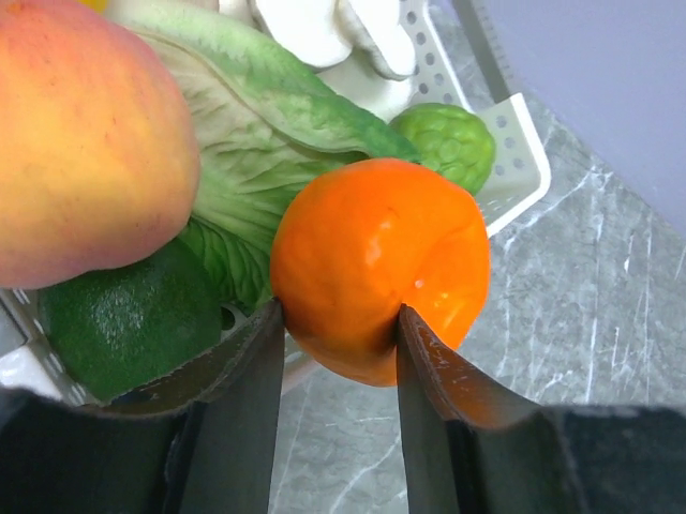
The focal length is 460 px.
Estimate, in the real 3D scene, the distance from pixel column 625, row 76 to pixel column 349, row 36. 0.277 m
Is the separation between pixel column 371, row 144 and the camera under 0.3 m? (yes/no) yes
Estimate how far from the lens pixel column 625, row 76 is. 0.385 m
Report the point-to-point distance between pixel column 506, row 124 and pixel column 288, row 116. 0.168 m
